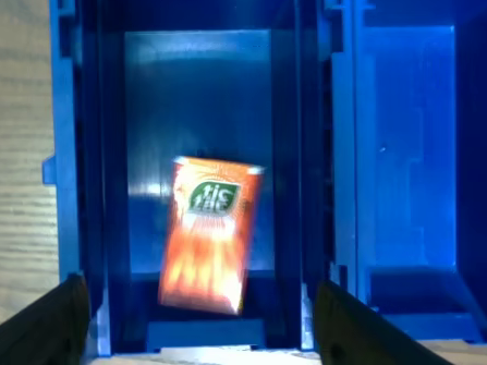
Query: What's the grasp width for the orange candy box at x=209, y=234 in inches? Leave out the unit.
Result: 1.5
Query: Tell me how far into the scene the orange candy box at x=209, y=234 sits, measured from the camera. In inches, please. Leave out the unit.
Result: 6.4
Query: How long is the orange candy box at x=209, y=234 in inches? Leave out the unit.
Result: 2.8
